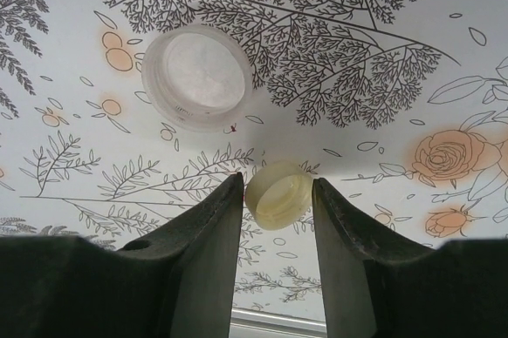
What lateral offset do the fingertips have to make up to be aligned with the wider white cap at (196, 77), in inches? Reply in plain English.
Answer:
Looks like 1.2 inches to the left.
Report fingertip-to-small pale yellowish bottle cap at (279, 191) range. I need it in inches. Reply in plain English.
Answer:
0.3 inches.
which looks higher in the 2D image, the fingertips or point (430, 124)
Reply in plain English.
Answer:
In the 2D image, point (430, 124) appears higher than the fingertips.
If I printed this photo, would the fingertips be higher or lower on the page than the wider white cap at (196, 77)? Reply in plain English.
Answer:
The fingertips are lower in the photo.
